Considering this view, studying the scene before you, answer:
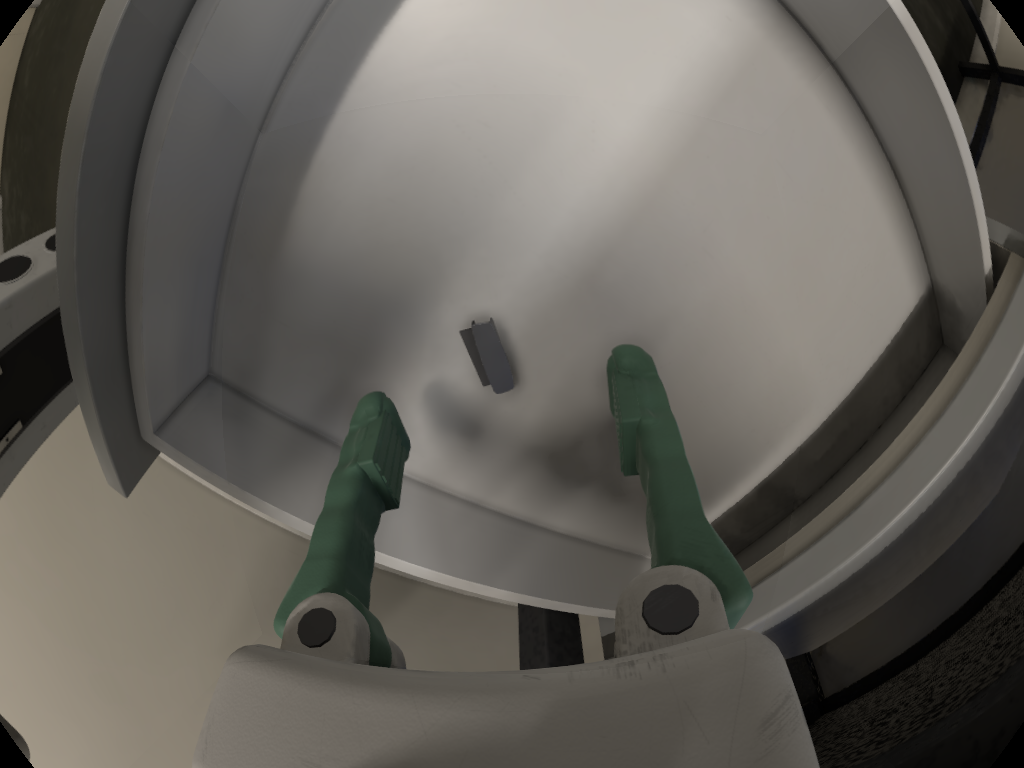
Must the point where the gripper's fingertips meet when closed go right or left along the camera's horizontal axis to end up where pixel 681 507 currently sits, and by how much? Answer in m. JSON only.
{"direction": "right", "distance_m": 0.038}

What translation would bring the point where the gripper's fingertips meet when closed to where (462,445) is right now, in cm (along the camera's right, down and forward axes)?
(-2.4, 2.7, 6.7)

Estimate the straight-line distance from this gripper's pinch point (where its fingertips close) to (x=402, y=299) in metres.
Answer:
0.07

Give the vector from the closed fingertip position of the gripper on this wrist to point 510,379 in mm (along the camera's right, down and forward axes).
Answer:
(3, -9, 34)

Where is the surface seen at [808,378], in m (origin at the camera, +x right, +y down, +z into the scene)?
(0.188, -0.003, 0.182)

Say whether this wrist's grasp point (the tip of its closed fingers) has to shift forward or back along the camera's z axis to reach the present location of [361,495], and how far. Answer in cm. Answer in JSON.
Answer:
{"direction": "back", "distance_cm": 3.9}

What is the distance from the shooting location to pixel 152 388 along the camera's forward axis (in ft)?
0.38

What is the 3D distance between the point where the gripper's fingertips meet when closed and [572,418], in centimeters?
6.9

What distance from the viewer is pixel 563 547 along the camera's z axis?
24.2cm

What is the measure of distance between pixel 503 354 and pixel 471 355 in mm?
17

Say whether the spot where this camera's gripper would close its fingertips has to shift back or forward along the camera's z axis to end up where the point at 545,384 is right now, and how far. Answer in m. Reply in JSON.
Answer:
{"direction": "forward", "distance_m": 0.045}

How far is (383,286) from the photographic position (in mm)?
151

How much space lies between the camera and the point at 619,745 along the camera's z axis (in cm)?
2.4

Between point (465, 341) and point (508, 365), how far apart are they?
2.2 centimetres

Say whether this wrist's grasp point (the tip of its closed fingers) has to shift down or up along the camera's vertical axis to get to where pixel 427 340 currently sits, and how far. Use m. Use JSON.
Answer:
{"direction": "up", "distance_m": 0.027}

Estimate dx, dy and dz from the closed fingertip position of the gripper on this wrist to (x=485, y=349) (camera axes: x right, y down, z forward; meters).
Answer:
(-0.008, -0.022, 0.025)

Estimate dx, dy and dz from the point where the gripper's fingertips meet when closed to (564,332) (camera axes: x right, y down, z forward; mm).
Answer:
(28, -31, 30)

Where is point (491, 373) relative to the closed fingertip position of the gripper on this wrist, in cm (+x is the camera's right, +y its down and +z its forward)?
(-0.6, -1.2, 3.2)

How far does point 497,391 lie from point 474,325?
3.5cm

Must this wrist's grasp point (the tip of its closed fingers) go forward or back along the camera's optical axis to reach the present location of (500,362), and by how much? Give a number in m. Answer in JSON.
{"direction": "forward", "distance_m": 0.029}
